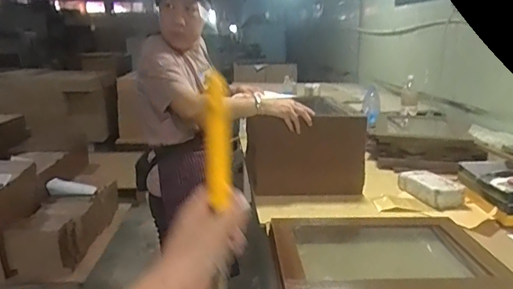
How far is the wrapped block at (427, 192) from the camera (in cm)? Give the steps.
Endpoints: (398, 174), (463, 203)
Actual size ≈ 22.3 cm
Size in the image = √((463 - 398)² + (203 - 174)²) = 71 px
Focal length ≈ 460 px
Depth = focal length · actual size / size in the image = 460 · 22.3 / 71 = 144.5 cm
